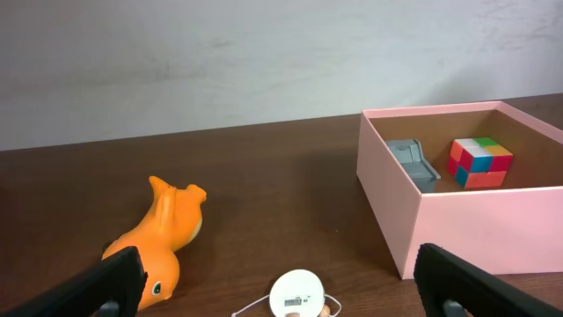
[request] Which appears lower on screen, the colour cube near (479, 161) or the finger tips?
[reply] the finger tips
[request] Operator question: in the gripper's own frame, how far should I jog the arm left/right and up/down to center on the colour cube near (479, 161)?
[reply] 25.3 cm to the right, then 9.0 cm down
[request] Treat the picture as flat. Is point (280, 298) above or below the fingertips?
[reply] below
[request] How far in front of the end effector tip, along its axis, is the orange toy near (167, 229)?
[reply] 14.7 cm
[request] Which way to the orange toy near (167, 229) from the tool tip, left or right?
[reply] left
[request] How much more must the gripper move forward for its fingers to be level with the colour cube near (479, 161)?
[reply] 25.4 cm
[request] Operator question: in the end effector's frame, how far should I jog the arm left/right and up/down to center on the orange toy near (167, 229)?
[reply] 11.1 cm to the left, then 11.0 cm down
